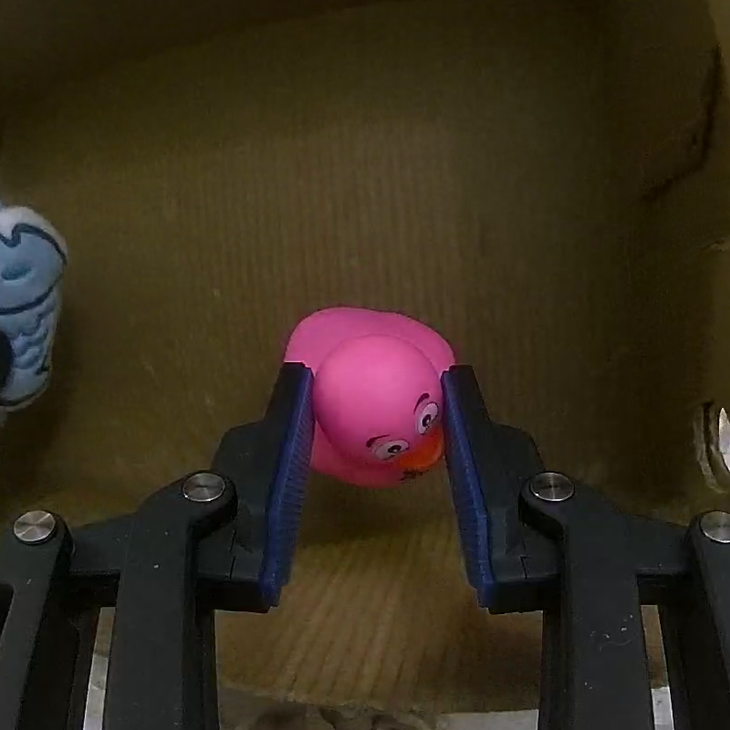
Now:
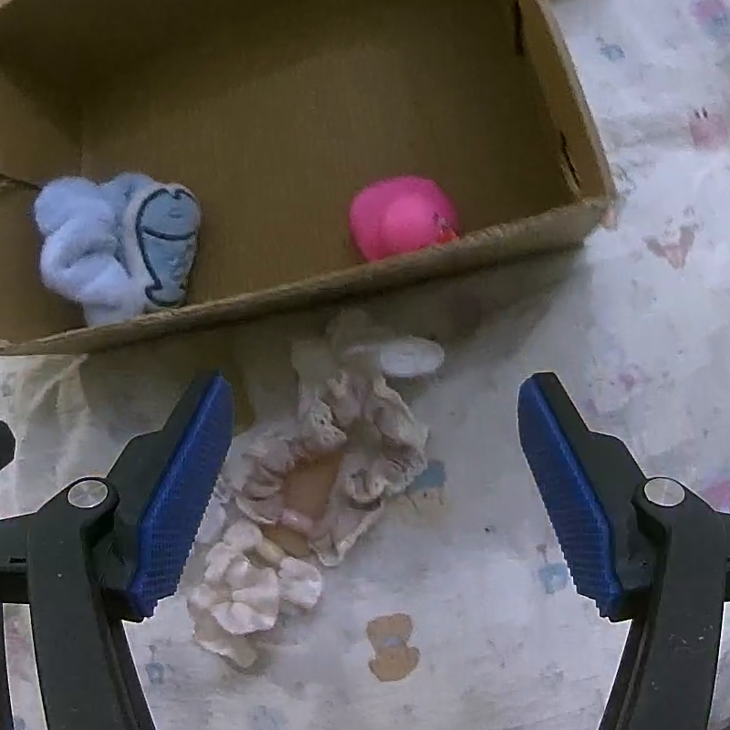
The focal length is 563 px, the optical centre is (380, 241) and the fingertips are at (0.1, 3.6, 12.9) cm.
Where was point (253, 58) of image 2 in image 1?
[235, 97]
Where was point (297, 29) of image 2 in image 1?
[306, 62]
